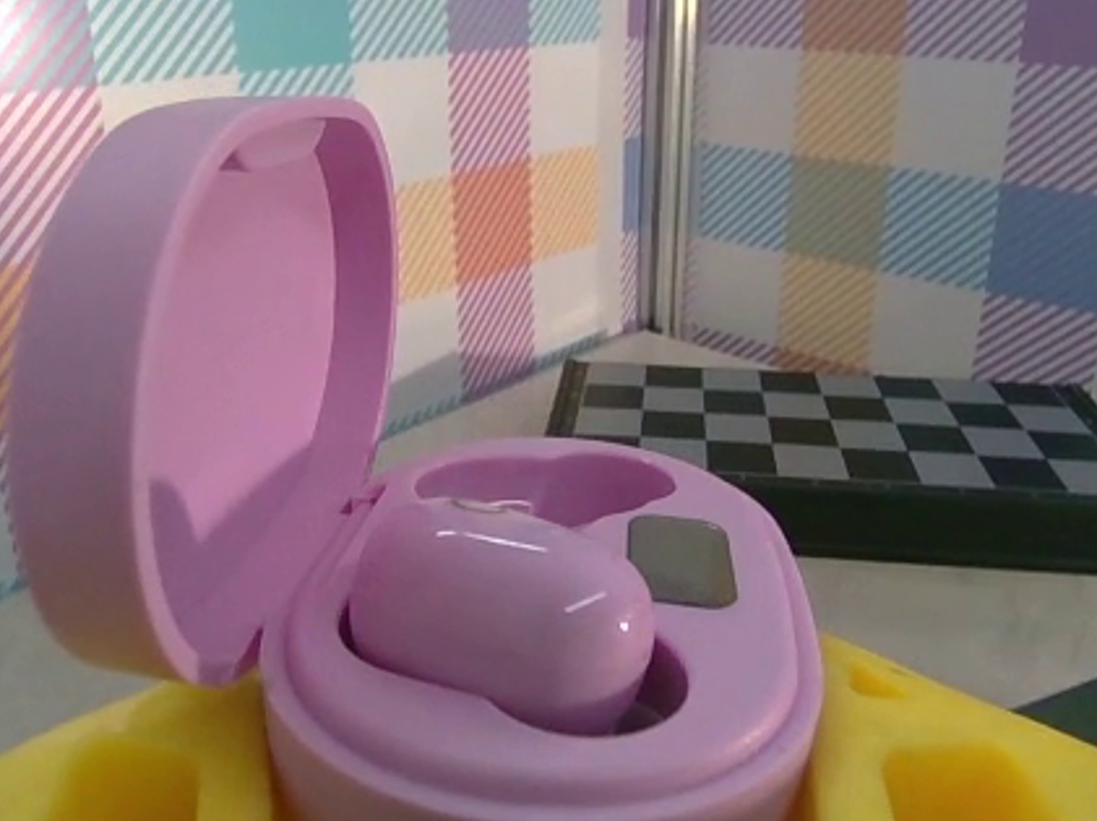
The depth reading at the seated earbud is 0.067 m.
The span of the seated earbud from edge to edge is 0.012 m.
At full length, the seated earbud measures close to 0.021 m.
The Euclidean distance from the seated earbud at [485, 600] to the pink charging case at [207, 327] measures 0.031 m.
